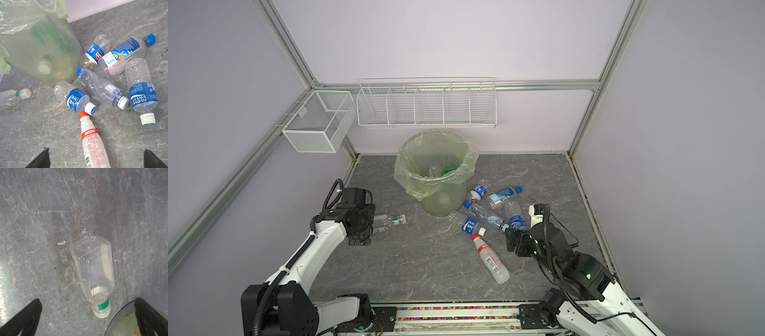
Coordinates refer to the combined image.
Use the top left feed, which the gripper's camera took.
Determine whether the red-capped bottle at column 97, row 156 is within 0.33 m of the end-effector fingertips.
yes

